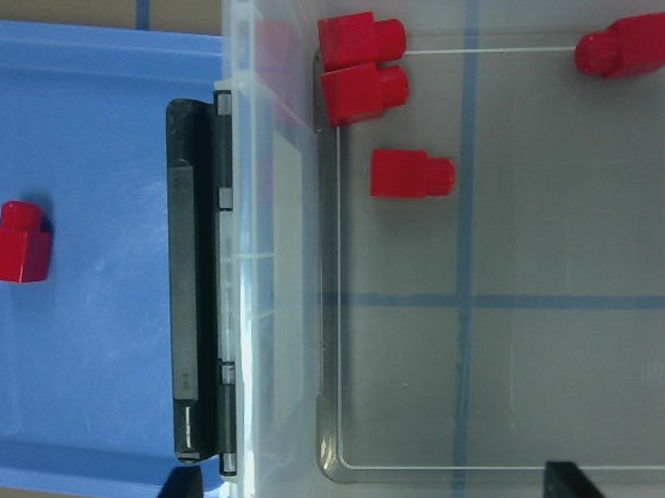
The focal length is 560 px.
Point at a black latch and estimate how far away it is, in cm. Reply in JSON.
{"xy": [199, 128], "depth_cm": 25.9}
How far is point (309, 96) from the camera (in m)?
0.354
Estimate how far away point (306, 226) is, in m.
0.353
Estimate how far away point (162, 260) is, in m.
0.409
